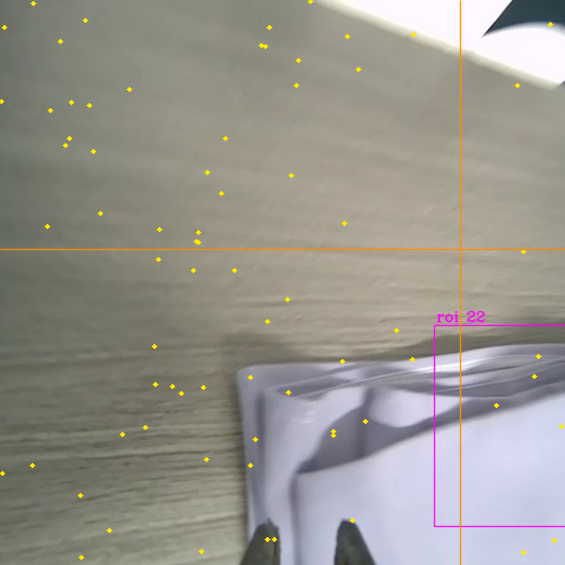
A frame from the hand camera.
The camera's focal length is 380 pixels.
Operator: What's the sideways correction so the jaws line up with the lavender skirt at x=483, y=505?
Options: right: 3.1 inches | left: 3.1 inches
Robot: right: 3.1 inches
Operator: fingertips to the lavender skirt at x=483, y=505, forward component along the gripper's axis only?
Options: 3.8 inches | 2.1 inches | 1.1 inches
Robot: 2.1 inches
